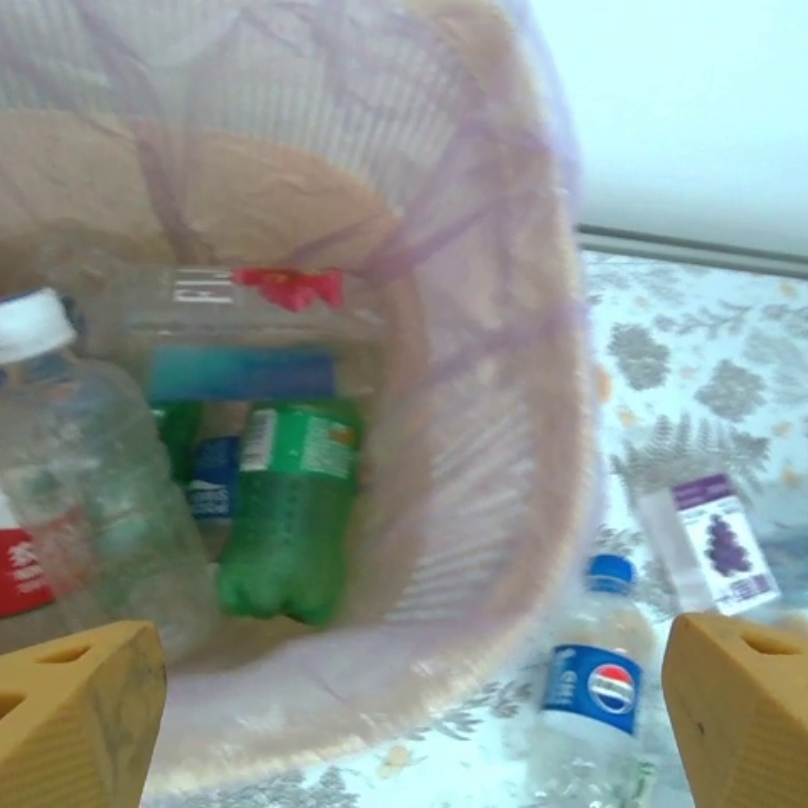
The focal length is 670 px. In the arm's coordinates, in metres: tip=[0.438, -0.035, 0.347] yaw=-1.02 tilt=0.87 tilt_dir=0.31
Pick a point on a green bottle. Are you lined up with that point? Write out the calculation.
Green bottle: pixel (287, 514)
Where the gripper would land if it went straight down: (348, 663)
Error right in the image ~ -0.002 m
Error up in the image ~ 0.071 m
Image right, in the arm's axes = (cos(yaw), sin(yaw)) = (cos(-1.02), sin(-1.02)) = (0.523, -0.852)
Image up, in the arm's axes = (-sin(yaw), cos(yaw)) = (0.852, 0.523)
Move = error right * image right + error up * image up = -0.002 * (0.523, -0.852) + 0.071 * (0.852, 0.523) = (0.059, 0.039) m
Target = tip + move = (0.438, -0.035) + (0.059, 0.039) = (0.497, 0.004) m
Distance to move = sqrt(0.059**2 + 0.039**2) = 0.071 m
Lined up (within 0.02 m)? 0.071 >= 0.02, so no
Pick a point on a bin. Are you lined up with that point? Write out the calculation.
Bin: pixel (534, 421)
Where the gripper would land if it went straight down: (348, 663)
Error right in the image ~ 0.047 m
Error up in the image ~ 0.058 m
Image right, in the arm's axes = (cos(yaw), sin(yaw)) = (cos(-1.02), sin(-1.02)) = (0.523, -0.852)
Image up, in the arm's axes = (-sin(yaw), cos(yaw)) = (0.852, 0.523)
Move = error right * image right + error up * image up = 0.047 * (0.523, -0.852) + 0.058 * (0.852, 0.523) = (0.074, -0.010) m
Target = tip + move = (0.438, -0.035) + (0.074, -0.010) = (0.512, -0.045) m
Distance to move = sqrt(0.074**2 + (-0.010)**2) = 0.075 m
Lined up (within 0.02 m)? 0.075 >= 0.02, so no
